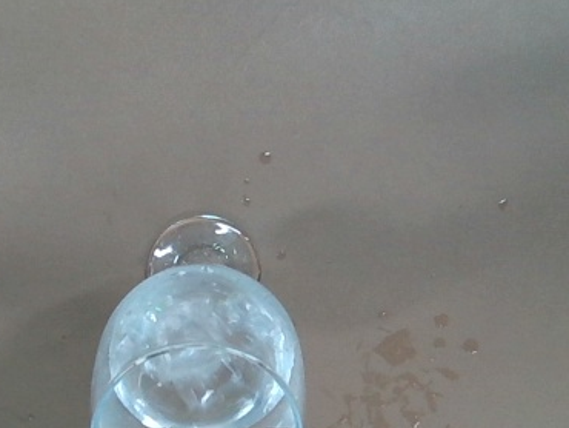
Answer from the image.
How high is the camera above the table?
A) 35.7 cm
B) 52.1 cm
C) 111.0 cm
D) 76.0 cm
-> A
